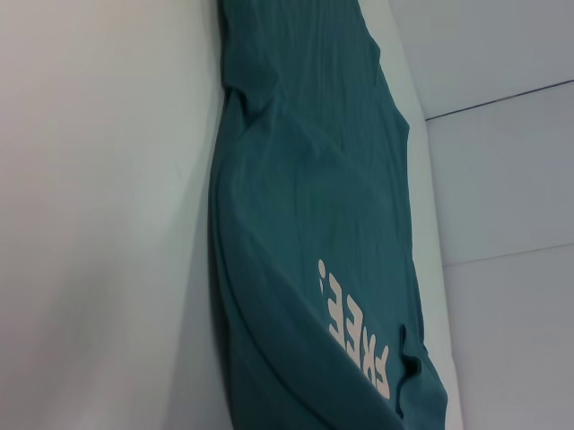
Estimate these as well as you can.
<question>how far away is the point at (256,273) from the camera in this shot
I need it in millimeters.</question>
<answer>244 mm</answer>
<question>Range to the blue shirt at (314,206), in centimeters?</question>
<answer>38.8 cm</answer>
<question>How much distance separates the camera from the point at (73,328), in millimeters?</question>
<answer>165 mm</answer>
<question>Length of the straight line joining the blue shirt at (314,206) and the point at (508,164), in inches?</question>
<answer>35.1 in</answer>
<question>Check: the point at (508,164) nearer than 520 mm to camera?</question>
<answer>No</answer>
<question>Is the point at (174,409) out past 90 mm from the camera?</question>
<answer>Yes</answer>
